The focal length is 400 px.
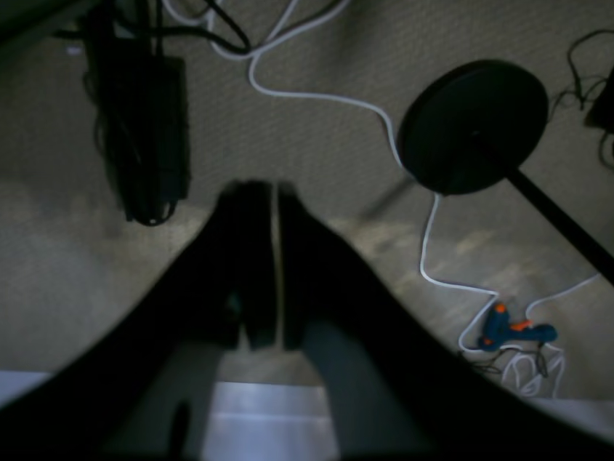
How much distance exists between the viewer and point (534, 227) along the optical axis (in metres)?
0.812

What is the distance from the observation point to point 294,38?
533mm

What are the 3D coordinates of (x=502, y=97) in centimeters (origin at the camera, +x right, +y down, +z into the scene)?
(27.6, -19.0, 59.8)

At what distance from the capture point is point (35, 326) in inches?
33.07

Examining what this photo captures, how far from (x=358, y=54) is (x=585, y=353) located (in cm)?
102.9

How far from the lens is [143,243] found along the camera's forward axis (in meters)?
0.728

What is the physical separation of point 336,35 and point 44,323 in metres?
0.835

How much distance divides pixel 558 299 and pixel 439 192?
0.485 metres

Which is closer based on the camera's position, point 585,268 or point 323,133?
point 323,133

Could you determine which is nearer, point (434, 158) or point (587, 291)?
point (434, 158)

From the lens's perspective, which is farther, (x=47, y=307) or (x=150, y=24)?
(x=47, y=307)

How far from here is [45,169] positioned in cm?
61.7

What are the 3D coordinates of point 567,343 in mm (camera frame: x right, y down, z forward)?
(659, 290, 1066)

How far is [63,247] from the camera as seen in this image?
0.714m

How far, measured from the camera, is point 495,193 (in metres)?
0.747

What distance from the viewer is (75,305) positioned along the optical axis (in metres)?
0.812

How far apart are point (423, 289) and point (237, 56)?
60.7 cm

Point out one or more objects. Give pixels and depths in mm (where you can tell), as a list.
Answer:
- blue-orange glue gun (514,332): 986 mm
- white cord (315,96)
